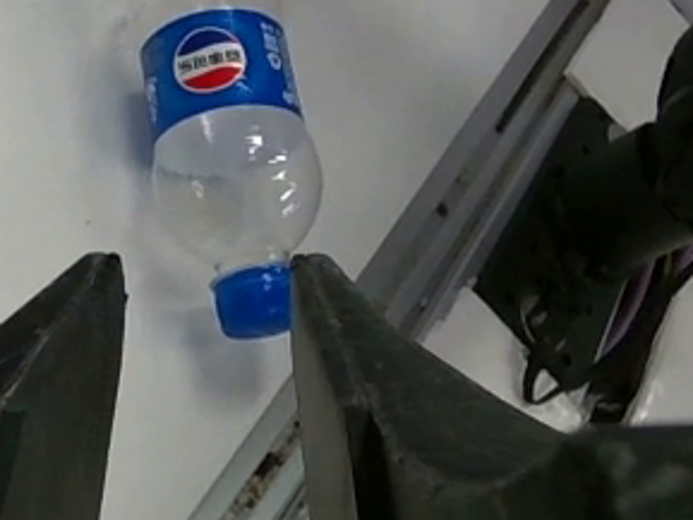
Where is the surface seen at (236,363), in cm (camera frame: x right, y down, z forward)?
(-4.1, 3.7, 34.8)

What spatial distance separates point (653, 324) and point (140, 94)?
318 mm

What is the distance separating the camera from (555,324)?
0.47 metres

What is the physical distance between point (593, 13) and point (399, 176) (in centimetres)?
28.3

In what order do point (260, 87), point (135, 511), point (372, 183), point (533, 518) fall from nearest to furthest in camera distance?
1. point (533, 518)
2. point (135, 511)
3. point (260, 87)
4. point (372, 183)

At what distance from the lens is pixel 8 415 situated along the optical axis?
3.21 inches

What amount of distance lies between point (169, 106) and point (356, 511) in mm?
269

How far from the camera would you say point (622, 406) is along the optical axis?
493 mm

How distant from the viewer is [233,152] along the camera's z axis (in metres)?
0.32

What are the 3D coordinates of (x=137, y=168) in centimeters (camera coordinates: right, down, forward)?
(-8.0, -3.5, 35.2)

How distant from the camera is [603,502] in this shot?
0.115 feet

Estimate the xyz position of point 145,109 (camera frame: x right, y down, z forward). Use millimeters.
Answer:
(-81, -60, 365)

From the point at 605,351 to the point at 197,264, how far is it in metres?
0.23

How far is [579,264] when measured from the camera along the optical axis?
49.5 cm

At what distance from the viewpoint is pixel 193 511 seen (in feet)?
1.03

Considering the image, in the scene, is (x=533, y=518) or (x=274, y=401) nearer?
(x=533, y=518)

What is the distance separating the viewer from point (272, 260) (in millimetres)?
328

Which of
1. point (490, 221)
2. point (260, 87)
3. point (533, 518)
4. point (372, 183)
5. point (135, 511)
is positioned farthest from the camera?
point (490, 221)

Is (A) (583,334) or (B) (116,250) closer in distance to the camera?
(B) (116,250)

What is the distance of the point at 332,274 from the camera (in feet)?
0.43

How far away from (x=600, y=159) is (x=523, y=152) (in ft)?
0.16

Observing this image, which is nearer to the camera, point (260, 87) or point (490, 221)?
point (260, 87)

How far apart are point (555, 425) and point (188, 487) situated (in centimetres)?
19.6
